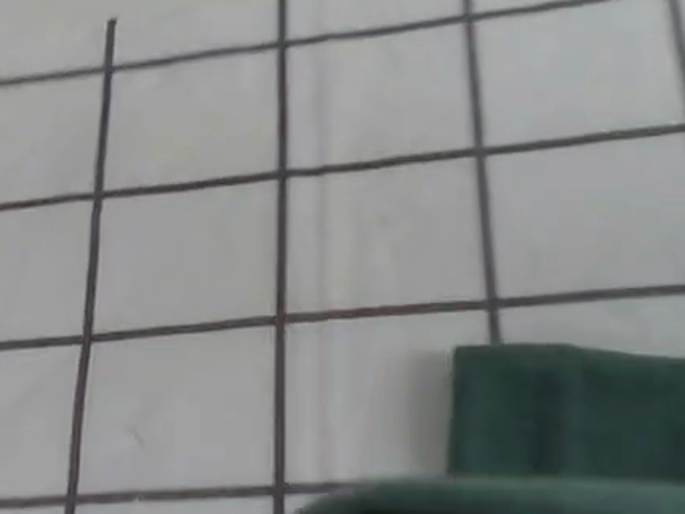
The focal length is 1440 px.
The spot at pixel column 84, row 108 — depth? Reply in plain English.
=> Relative to the camera, the spot at pixel column 84, row 108 sits at a depth of 40.3 cm.
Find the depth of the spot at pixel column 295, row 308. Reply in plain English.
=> The estimated depth of the spot at pixel column 295, row 308 from the camera is 35.4 cm.
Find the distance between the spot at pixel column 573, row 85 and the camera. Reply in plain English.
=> Judging by eye, the spot at pixel column 573, row 85 is 36.6 cm from the camera.
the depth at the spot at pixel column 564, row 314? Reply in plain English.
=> From the viewpoint of this photo, the spot at pixel column 564, row 314 is 33.8 cm away.
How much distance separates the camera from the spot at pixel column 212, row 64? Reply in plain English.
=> Seen from the camera, the spot at pixel column 212, row 64 lies at a depth of 39.9 cm.
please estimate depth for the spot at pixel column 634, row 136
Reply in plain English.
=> The z-distance from the camera to the spot at pixel column 634, row 136 is 35.3 cm.
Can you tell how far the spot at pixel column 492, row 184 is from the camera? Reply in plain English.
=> The camera is separated from the spot at pixel column 492, row 184 by 35.8 cm.
